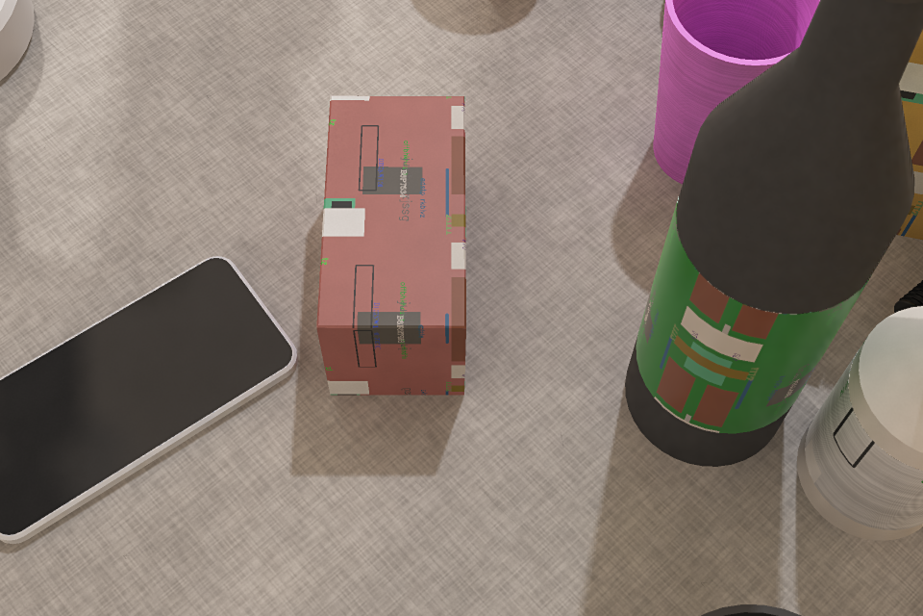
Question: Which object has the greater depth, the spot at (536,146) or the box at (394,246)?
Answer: spot at (536,146)

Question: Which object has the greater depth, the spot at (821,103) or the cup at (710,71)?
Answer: cup at (710,71)

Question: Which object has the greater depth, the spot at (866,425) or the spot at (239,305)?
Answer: spot at (239,305)

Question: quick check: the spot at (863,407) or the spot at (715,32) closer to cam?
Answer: spot at (863,407)

